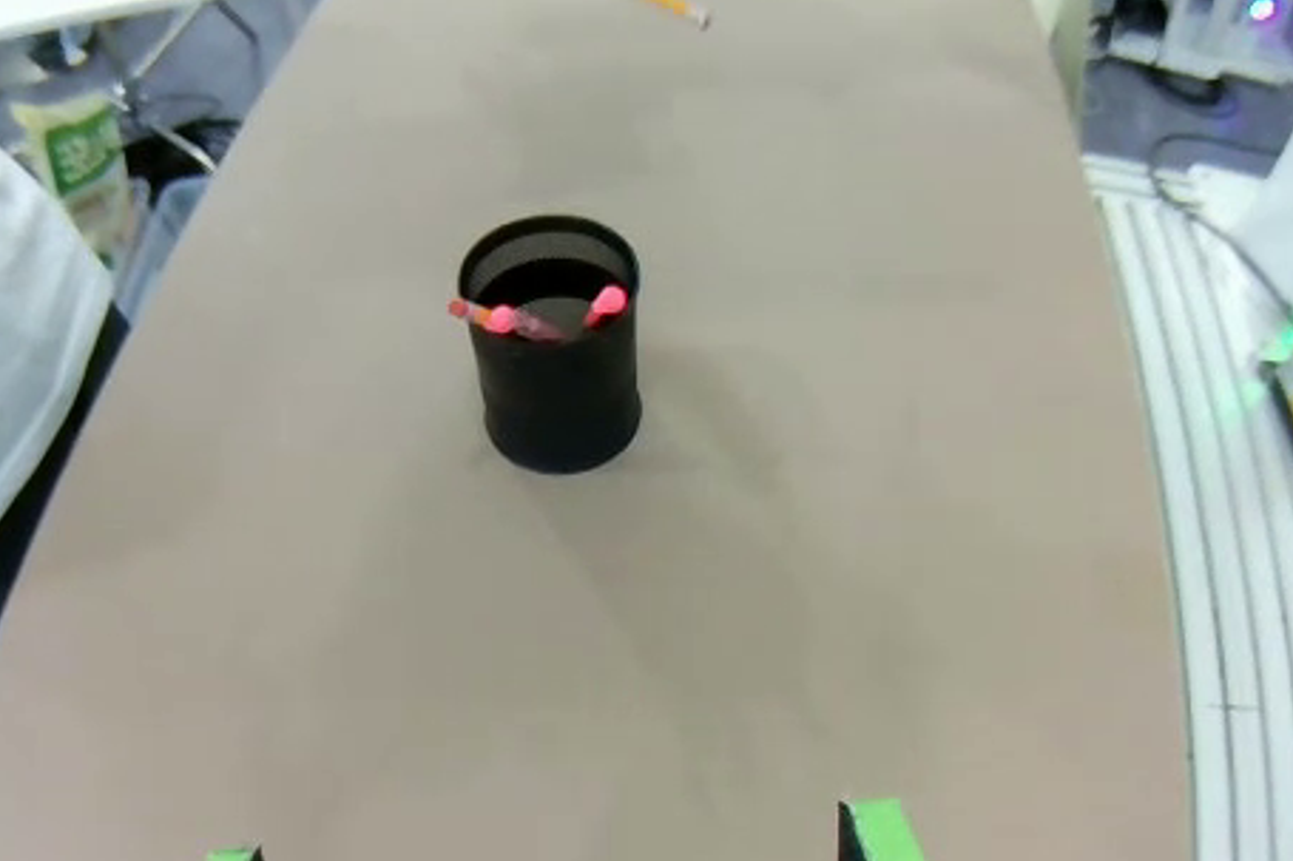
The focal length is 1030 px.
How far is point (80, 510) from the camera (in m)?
0.54
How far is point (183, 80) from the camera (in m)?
2.22
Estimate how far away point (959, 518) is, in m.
0.49
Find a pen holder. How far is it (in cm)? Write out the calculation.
Location: (558, 399)
Opposite edges: (547, 217), (552, 472)
Span in pixels = √((552 - 547)² + (472 - 217)²) = 255 px
Actual span ≈ 12.7 cm
Distance = focal length × actual span / span in pixels = 1030 × 12.7 / 255 = 51.3 cm
